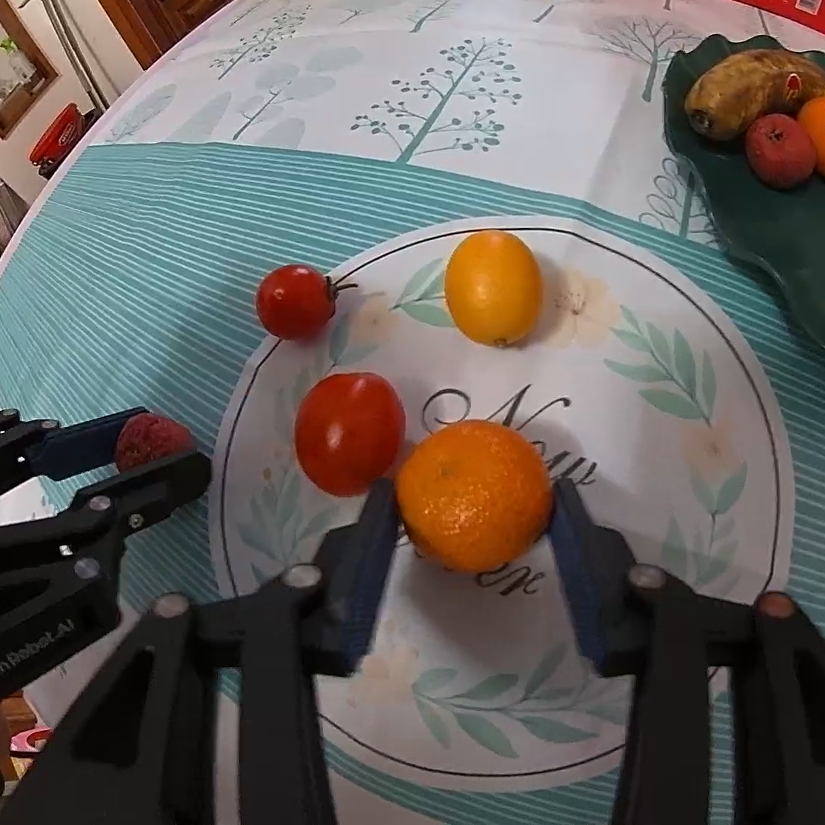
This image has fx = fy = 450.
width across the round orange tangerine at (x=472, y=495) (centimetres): 3.7
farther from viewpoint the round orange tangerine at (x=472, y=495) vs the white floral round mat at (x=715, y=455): white floral round mat
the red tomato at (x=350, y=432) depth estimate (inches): 4.7
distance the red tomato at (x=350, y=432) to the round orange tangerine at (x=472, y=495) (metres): 0.040
